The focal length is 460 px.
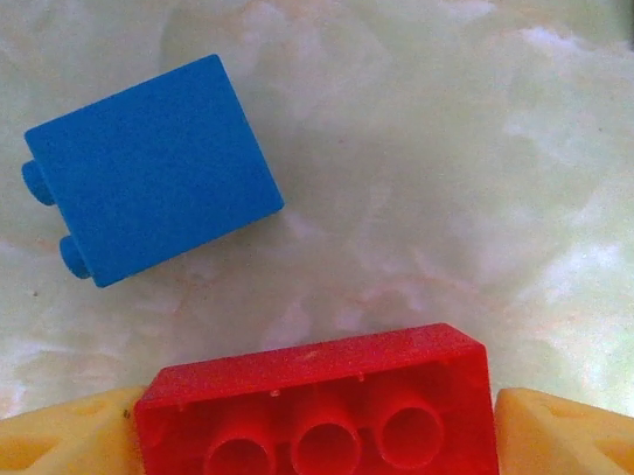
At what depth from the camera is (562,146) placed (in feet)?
0.357

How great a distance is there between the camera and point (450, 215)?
10.7 cm

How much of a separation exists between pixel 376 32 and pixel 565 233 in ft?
0.215

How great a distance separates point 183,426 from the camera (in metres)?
0.081

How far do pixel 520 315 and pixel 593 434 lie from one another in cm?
4.2

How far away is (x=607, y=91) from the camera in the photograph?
11.0 centimetres

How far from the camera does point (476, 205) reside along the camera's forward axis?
0.352ft

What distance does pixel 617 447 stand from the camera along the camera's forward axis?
69mm

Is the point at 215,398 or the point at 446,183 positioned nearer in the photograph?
the point at 215,398

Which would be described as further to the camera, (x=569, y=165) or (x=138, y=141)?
(x=569, y=165)

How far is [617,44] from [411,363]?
0.304 feet

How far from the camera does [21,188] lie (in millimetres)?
97

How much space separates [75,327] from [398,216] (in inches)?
2.98

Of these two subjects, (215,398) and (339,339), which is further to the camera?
(339,339)

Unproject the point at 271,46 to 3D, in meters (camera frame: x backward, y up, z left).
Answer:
(-0.101, 0.042, 0.010)

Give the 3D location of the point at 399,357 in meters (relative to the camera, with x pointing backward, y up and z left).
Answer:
(-0.084, -0.022, -0.015)

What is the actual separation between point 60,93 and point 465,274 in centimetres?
9.8

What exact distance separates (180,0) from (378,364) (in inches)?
3.38

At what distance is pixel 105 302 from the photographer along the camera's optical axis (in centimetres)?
10.0

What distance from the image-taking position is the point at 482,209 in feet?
0.353

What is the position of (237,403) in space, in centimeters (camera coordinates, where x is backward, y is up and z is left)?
(-8.2, -3.0, 1.4)
